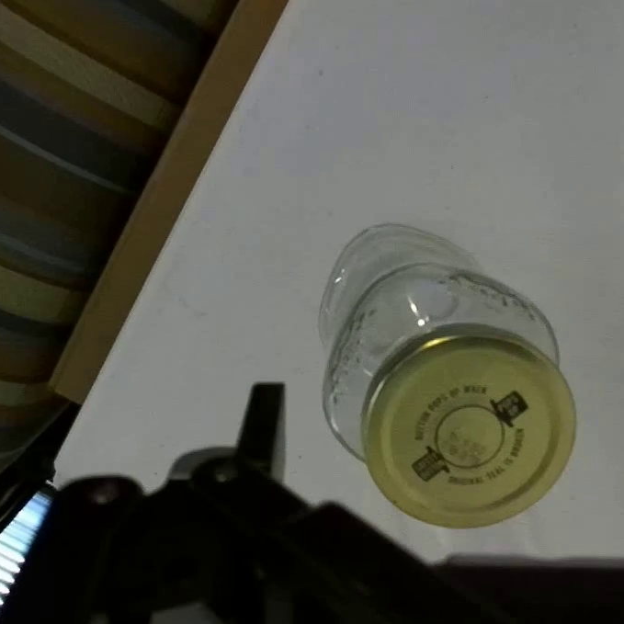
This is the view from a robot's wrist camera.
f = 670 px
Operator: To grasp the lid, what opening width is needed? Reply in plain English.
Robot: The true width of the lid is 0.063 metres.
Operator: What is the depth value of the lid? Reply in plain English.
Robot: The camera sees the lid at a depth of 0.198 metres.
